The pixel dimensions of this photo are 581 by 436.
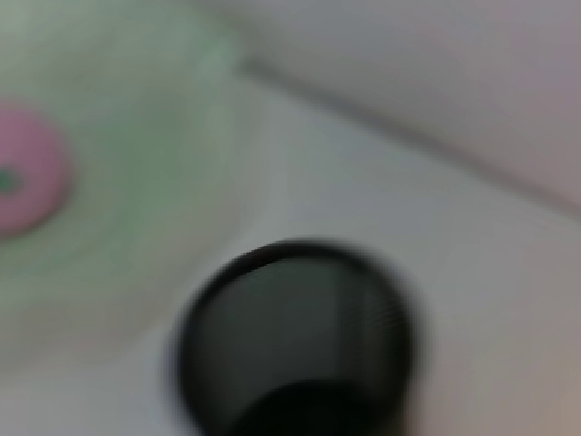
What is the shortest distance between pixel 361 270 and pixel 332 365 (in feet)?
0.212

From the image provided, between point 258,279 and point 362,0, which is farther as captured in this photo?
point 362,0

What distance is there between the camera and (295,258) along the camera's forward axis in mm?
326

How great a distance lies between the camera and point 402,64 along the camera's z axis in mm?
454

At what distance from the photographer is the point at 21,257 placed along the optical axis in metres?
0.456

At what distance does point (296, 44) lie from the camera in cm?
49.4

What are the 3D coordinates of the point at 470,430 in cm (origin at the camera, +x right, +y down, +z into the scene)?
(7.4, 8.8, 38.3)

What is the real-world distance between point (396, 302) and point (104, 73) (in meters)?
0.251

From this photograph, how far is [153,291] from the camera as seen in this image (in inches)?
17.36

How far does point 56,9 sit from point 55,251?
0.133 metres

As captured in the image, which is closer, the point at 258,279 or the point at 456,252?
the point at 258,279

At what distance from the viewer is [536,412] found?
38.5 centimetres

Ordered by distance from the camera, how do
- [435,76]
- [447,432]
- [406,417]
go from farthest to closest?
[435,76] > [447,432] > [406,417]

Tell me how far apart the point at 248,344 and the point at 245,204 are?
5.18 inches

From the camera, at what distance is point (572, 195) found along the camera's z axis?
1.455 feet

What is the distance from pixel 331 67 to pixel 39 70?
0.157 m

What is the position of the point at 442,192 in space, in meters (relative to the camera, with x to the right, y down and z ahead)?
(0.077, -0.013, 0.460)

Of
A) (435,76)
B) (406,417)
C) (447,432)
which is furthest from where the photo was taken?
(435,76)

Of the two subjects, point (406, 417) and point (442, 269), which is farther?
point (442, 269)

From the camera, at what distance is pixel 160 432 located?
39.7 cm

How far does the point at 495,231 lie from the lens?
44.2 cm

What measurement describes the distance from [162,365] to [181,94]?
0.492 feet

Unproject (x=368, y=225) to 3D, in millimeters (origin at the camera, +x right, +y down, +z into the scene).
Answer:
(39, 4, 452)
